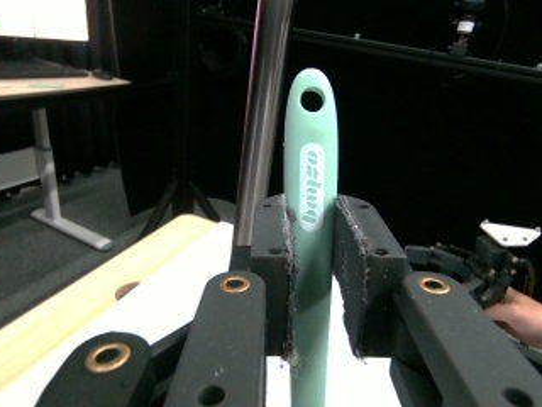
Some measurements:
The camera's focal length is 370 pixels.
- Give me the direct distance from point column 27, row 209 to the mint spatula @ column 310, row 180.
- The distance separating point column 27, row 209 and the mint spatula @ column 310, row 180 is roughly 99.4 inches.
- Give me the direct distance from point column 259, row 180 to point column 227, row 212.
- The distance separating point column 259, row 180 and point column 227, row 212 is roughly 80.9 inches.
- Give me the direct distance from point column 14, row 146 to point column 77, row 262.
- The distance separating point column 14, row 146 and point column 77, row 262 is roughly 28.9 inches.
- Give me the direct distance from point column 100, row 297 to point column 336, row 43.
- The distance separating point column 100, row 297 and point column 336, row 43 is roughly 47.0 inches.
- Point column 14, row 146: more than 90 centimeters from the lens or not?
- Yes.
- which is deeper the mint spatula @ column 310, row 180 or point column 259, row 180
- In this photo, of the mint spatula @ column 310, row 180 and point column 259, row 180, the more distant one is point column 259, row 180.
